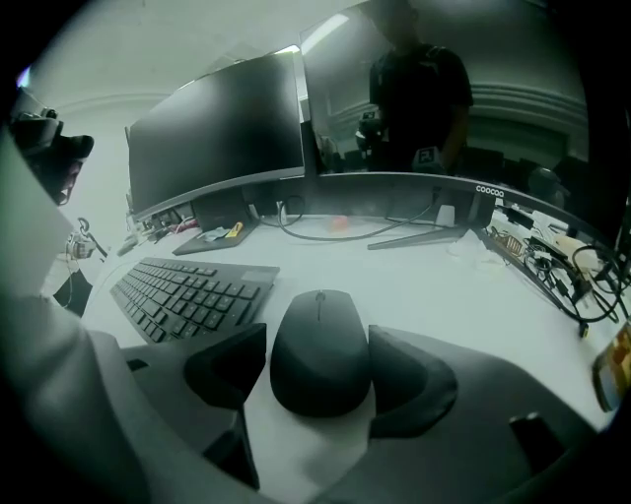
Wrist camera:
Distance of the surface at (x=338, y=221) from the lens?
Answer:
32.9 cm
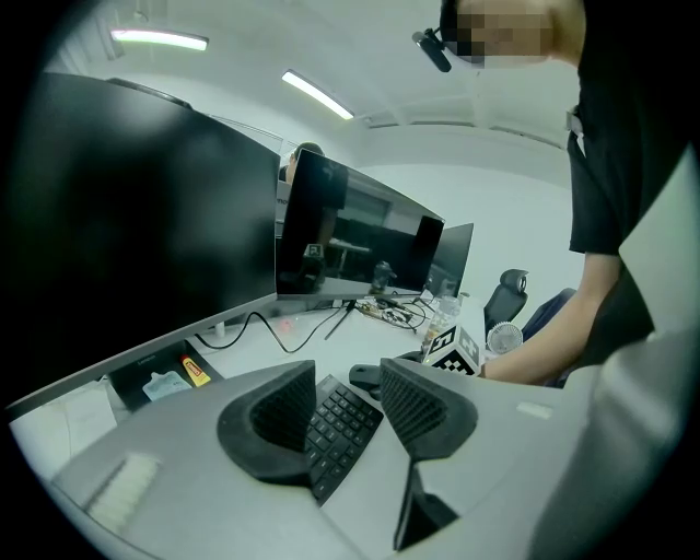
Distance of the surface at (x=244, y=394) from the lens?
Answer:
4.9 cm
